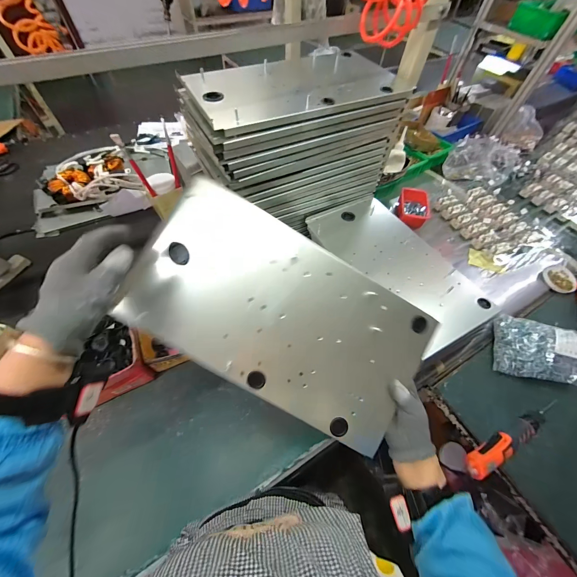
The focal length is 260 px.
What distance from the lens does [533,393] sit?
0.651m

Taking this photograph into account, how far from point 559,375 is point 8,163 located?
6.526 ft

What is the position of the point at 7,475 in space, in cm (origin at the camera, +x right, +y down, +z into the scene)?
(-25.3, 16.8, 23.0)

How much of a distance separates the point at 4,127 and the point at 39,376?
5.217 feet

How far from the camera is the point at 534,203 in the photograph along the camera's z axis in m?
1.016

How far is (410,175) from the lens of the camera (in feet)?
3.469

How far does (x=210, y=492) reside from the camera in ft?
1.719

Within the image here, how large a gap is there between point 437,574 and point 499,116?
1626 mm

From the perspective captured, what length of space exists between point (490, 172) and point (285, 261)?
1106 mm

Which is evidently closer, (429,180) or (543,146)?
(429,180)

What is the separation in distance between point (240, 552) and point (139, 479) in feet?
1.268

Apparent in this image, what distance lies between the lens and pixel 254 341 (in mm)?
411

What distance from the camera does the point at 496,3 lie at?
3.402 feet

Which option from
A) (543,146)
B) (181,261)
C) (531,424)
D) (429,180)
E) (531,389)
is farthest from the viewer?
(543,146)

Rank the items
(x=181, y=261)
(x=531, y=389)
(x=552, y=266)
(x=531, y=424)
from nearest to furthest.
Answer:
(x=181, y=261)
(x=531, y=424)
(x=531, y=389)
(x=552, y=266)

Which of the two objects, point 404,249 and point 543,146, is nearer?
point 404,249

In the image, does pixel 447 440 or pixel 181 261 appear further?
pixel 447 440

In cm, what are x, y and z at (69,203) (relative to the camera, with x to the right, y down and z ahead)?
(-78.6, -30.5, 91.8)

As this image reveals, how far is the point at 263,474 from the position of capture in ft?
1.713

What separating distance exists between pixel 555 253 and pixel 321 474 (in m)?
1.210

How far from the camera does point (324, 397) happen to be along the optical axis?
0.417m

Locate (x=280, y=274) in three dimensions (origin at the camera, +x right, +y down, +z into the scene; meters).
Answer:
(-0.013, -0.022, 0.424)

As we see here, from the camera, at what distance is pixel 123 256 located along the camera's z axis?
30.8 centimetres
